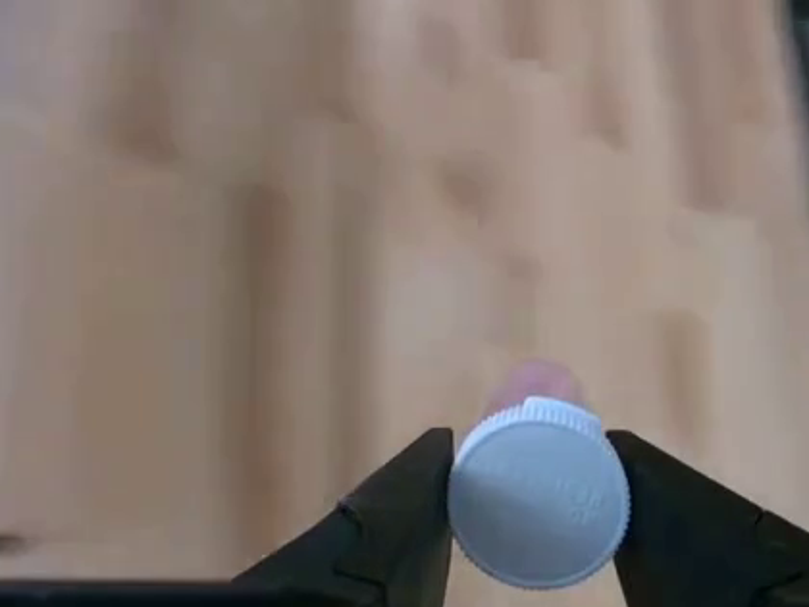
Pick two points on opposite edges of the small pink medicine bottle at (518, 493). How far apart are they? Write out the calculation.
Physical size: about 2.5 cm
Endpoints: (453, 532), (607, 440)
Apparent size = sqrt((607 - 453)^2 + (532 - 440)^2) = 179 px
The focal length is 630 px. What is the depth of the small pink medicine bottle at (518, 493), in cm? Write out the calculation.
Distance = focal length * physical size / apparent size = 630 * 2.5 / 179 = 8.8 cm
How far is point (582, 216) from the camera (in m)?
0.415
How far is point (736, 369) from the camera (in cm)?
40.1
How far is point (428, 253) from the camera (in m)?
0.399
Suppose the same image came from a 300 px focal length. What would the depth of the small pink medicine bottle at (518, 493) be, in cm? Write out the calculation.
Distance = focal length * physical size / apparent size = 300 * 2.5 / 179 = 4.2 cm
